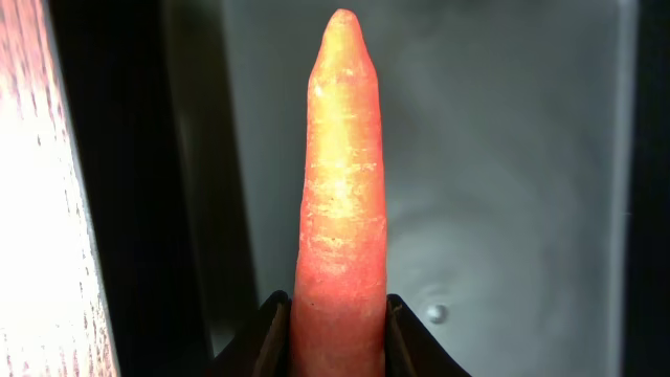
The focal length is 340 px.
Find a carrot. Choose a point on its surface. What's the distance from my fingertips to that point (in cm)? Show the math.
Where the fingertips would meet: pixel (332, 310), depth ≈ 9.5 cm
Carrot: pixel (338, 308), depth ≈ 7.8 cm
Forward = object depth - fingertip depth = 7.8 - 9.5 = -1.7 cm
Right of the fingertips ≈ 0.2 cm
Down from the fingertips ≈ -0.6 cm
Straight-line distance = √(forward² + right² + down²) = √((-1.7)² + 0.2² + (-0.6)²) = 1.8 cm
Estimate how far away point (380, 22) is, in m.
0.113
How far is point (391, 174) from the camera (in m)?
0.121
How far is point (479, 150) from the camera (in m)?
0.125
